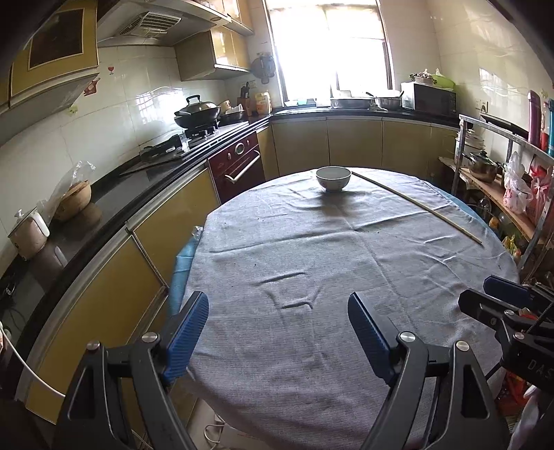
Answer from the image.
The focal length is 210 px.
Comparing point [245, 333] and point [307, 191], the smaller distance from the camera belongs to point [245, 333].
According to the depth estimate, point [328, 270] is 40 cm from the camera.
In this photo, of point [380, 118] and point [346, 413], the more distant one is point [380, 118].
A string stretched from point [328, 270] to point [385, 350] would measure 34 cm.
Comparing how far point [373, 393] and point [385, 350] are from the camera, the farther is point [373, 393].
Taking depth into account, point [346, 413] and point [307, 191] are 61 cm apart.
